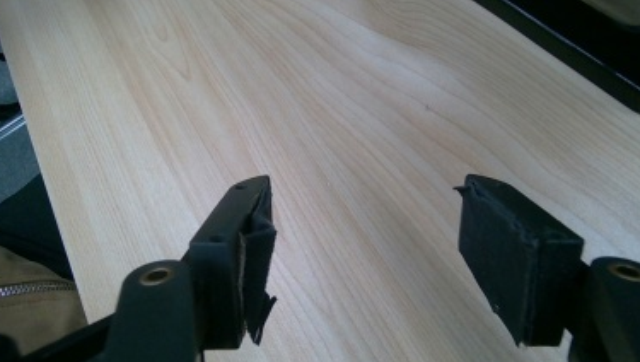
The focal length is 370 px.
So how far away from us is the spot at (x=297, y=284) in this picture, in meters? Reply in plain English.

The spot at (x=297, y=284) appears at a camera distance of 0.197 metres.

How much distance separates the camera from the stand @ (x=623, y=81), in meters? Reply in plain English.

Judging by eye, the stand @ (x=623, y=81) is 0.183 metres from the camera.

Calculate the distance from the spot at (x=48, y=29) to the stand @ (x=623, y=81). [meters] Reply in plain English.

The distance from the spot at (x=48, y=29) to the stand @ (x=623, y=81) is 0.433 metres.

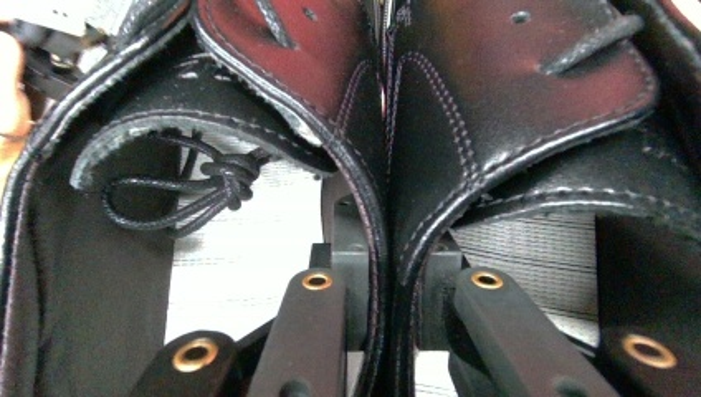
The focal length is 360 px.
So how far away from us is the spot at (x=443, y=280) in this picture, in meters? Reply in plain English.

The spot at (x=443, y=280) appears at a camera distance of 0.078 metres.

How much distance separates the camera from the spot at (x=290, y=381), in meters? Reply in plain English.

Judging by eye, the spot at (x=290, y=381) is 0.052 metres from the camera.

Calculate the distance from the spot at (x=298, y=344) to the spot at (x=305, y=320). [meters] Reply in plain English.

The distance from the spot at (x=298, y=344) to the spot at (x=305, y=320) is 0.006 metres.

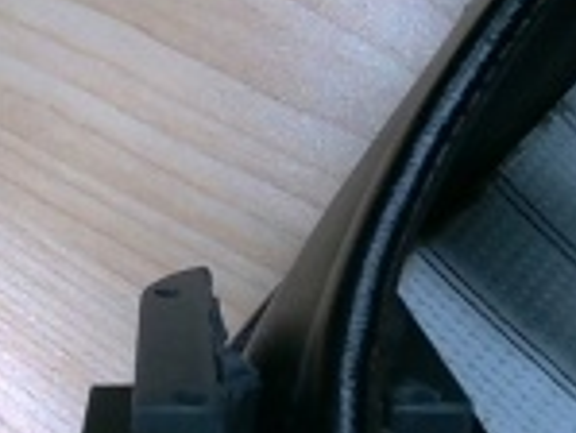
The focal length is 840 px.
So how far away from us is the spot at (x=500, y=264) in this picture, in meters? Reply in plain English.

The spot at (x=500, y=264) appears at a camera distance of 0.153 metres.

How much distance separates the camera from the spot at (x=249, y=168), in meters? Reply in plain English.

Judging by eye, the spot at (x=249, y=168) is 0.158 metres from the camera.

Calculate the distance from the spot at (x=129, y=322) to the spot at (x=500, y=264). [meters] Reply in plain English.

The distance from the spot at (x=129, y=322) to the spot at (x=500, y=264) is 0.067 metres.

